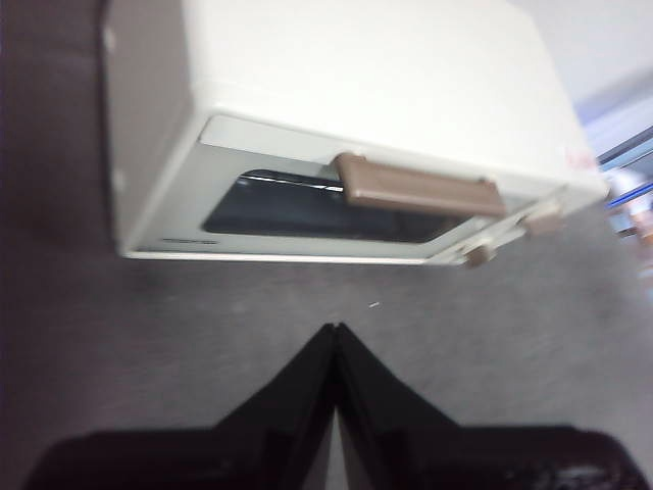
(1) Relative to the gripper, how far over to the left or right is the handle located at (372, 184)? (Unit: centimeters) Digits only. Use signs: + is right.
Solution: 2.0
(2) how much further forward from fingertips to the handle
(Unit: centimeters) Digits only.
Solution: 14.4
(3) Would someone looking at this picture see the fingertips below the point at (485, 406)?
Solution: no
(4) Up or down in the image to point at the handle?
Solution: up
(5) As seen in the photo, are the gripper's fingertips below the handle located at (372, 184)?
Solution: yes
